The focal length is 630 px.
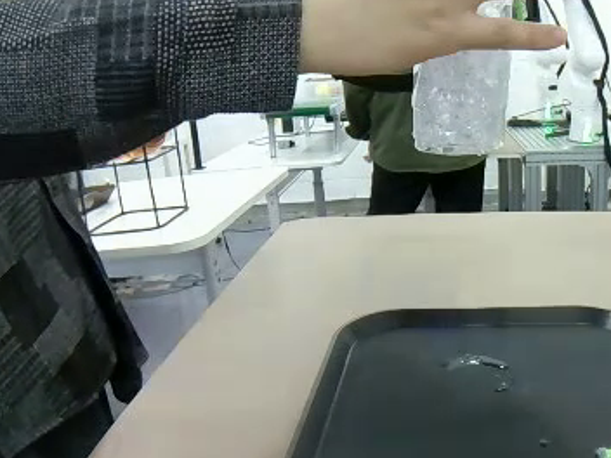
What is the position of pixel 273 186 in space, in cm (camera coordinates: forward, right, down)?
(125.9, -6.5, -8.5)

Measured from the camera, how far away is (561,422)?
0.38 meters

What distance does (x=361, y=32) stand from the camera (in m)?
0.29

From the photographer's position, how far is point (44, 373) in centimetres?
47.0

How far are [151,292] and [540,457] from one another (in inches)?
115.26

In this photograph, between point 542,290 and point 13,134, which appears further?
point 542,290

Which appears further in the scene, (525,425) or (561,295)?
(561,295)

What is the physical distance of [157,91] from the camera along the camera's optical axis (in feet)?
0.92

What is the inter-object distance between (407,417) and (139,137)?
256 millimetres

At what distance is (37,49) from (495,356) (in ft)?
1.29

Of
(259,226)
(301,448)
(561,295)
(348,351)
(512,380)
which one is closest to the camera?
(301,448)

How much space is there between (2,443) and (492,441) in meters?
0.36

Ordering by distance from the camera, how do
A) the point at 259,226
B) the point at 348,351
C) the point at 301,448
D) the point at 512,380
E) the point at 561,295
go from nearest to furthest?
the point at 301,448 < the point at 512,380 < the point at 348,351 < the point at 561,295 < the point at 259,226

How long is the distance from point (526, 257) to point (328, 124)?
220.6 cm

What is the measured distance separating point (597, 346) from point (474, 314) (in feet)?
0.38

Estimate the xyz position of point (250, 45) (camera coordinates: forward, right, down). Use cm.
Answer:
(27.8, -2.6, -8.3)

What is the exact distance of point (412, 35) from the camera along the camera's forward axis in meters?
0.29

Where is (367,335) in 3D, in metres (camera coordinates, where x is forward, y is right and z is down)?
(0.539, 0.053, 0.092)

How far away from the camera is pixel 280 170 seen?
133.7 centimetres

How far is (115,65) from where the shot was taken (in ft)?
0.89

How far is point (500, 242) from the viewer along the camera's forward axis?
2.426 feet

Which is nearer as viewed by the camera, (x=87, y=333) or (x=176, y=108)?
(x=176, y=108)

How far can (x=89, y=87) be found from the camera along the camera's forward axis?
275 millimetres
